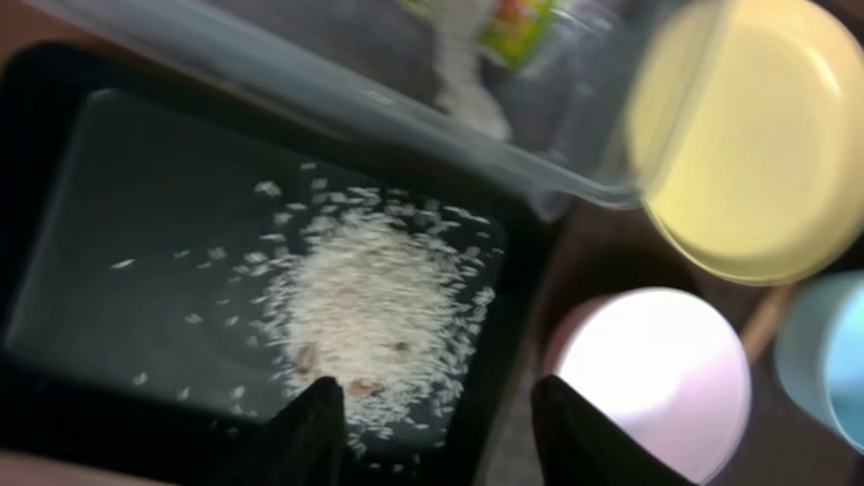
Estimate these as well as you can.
the yellow plate at (753,196) depth value: 29.8 centimeters
L/R of the yellow plate at (753,196) w.r.t. gripper: Right
